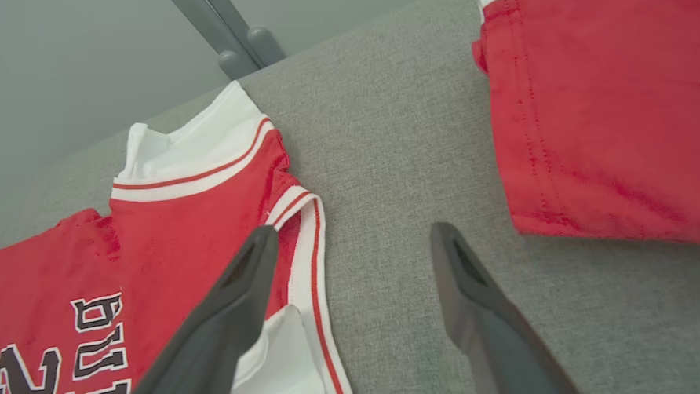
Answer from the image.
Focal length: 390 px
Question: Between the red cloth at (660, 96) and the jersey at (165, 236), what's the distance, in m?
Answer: 0.274 metres.

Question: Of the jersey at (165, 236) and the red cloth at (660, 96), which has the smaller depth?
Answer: The red cloth.

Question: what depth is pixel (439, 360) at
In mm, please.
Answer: 170 millimetres.

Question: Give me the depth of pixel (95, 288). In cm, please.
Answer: 26.7 centimetres.

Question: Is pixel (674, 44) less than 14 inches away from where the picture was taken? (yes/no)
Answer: Yes.

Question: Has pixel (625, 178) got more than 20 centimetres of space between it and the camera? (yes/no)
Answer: No.

